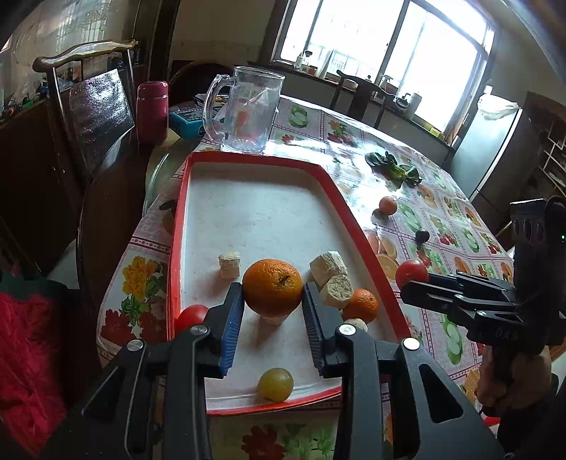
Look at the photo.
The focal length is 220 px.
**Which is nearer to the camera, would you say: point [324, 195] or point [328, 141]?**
Point [324, 195] is nearer the lens.

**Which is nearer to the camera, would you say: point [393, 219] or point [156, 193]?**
Point [156, 193] is nearer the lens.

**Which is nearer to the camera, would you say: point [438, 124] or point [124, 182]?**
Point [124, 182] is nearer the lens.

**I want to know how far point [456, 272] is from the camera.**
I'd estimate 0.302 m.

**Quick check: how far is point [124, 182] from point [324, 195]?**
0.324 m

